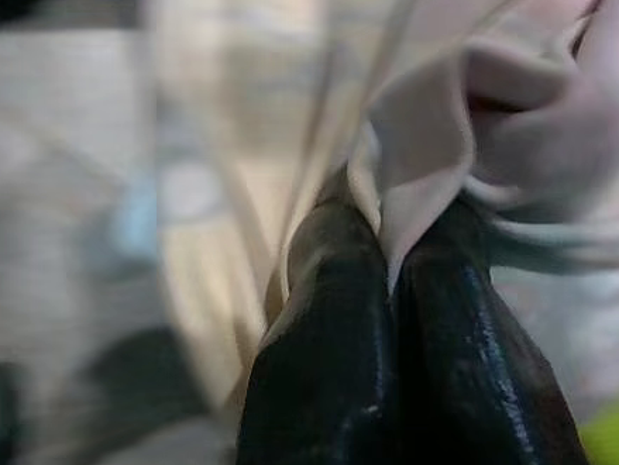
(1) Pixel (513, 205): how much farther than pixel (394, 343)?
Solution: 21mm, approximately.
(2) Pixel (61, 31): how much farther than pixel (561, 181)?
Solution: 730mm, approximately.
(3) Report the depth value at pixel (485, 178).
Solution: Looks like 83mm.
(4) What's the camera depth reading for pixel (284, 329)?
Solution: Maybe 64mm.
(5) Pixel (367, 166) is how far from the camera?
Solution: Roughly 82mm from the viewpoint.
